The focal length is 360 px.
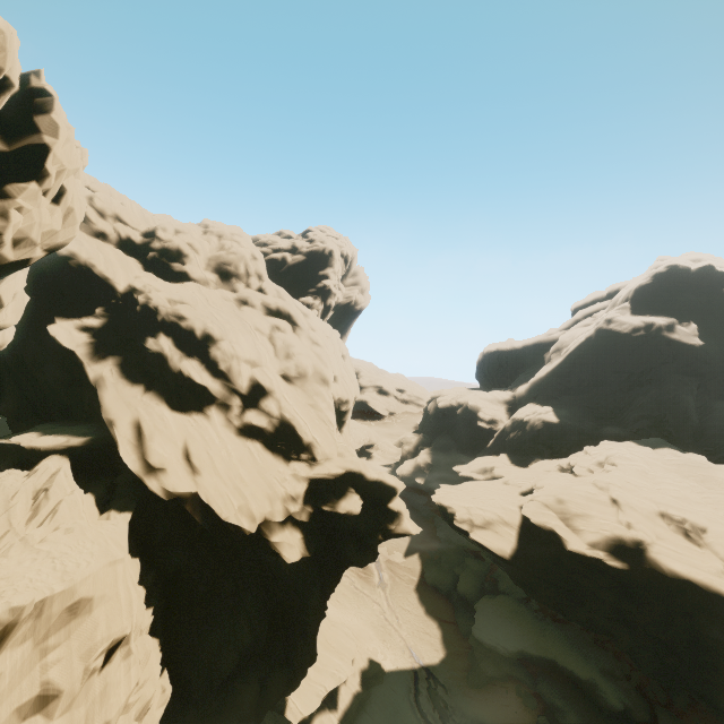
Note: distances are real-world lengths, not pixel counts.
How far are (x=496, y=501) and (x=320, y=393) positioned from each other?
22106 millimetres

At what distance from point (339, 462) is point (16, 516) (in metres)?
18.2

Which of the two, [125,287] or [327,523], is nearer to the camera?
[327,523]

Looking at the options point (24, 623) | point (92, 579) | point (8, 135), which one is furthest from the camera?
point (8, 135)

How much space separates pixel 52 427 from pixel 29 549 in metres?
11.9

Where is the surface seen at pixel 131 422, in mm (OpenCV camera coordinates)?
(-14905, 3918, 23438)

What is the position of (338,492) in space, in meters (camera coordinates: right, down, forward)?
(-1.72, 9.67, 26.78)

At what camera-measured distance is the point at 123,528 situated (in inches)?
741

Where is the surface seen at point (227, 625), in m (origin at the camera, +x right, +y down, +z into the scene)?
(-8.03, 15.75, 21.67)

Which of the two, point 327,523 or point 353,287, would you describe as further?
point 353,287

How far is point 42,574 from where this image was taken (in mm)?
13773

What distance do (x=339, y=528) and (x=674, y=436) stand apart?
51303 millimetres

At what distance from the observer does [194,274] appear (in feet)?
119

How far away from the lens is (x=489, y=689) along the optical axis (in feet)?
116

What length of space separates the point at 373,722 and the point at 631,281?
88968 mm

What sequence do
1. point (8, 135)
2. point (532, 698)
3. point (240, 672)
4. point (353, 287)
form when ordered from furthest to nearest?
point (353, 287) → point (532, 698) → point (240, 672) → point (8, 135)

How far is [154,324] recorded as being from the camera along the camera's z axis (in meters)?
29.7

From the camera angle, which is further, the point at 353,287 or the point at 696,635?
the point at 353,287

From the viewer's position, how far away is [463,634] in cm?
4069

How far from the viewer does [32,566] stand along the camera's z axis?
14500 millimetres

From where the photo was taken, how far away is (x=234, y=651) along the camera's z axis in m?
21.0

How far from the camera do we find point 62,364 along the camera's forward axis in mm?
27047

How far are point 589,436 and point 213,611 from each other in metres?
53.9
